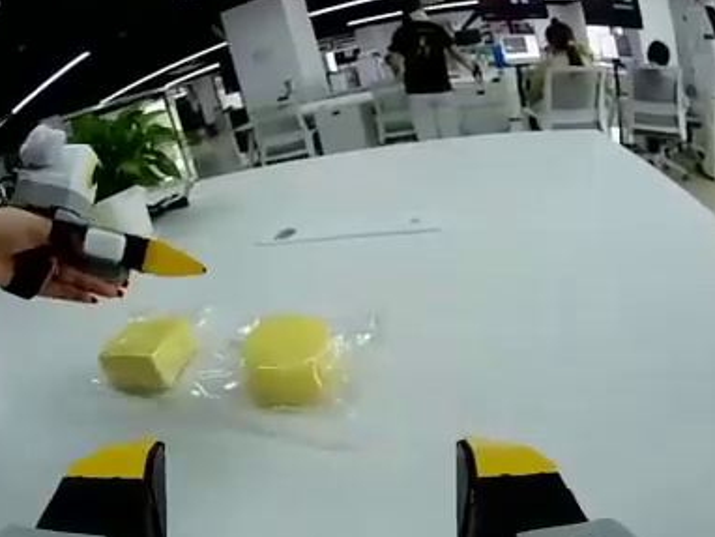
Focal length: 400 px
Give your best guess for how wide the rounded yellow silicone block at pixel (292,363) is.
Width-wise, the rounded yellow silicone block at pixel (292,363) comes in at 7.4 centimetres.
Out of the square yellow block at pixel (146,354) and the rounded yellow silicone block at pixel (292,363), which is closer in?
Between the rounded yellow silicone block at pixel (292,363) and the square yellow block at pixel (146,354), the nearer to the camera turns out to be the rounded yellow silicone block.
